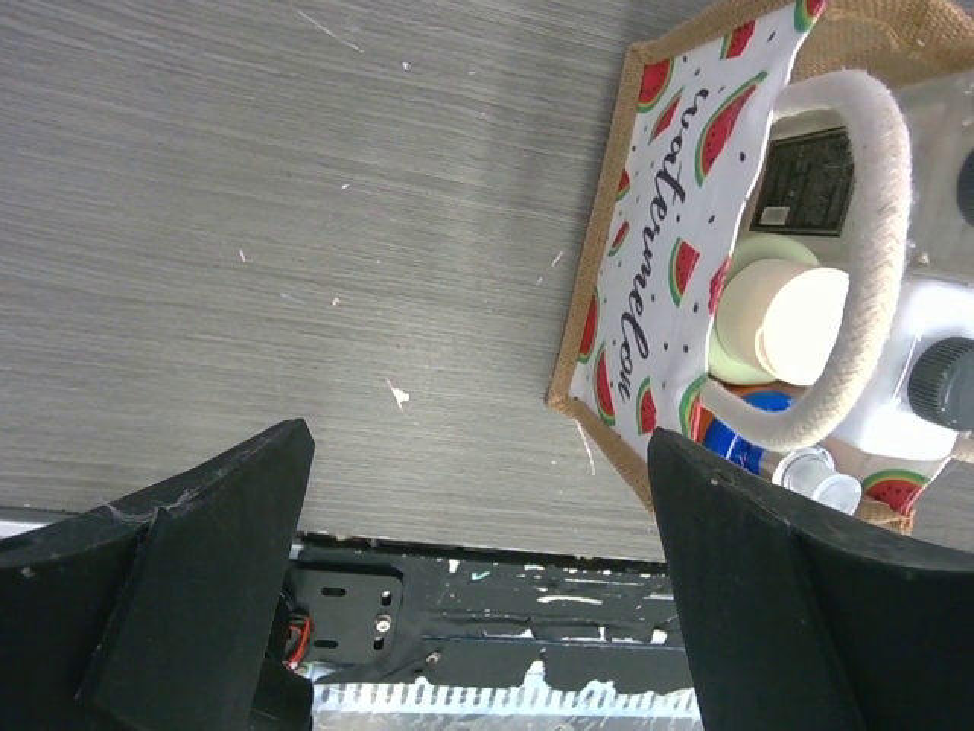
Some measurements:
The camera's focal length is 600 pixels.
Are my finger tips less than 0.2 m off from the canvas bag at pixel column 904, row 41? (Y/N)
N.
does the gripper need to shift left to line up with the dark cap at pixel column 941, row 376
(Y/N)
N.
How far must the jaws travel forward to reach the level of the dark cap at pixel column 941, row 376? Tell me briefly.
Roughly 0.058 m.
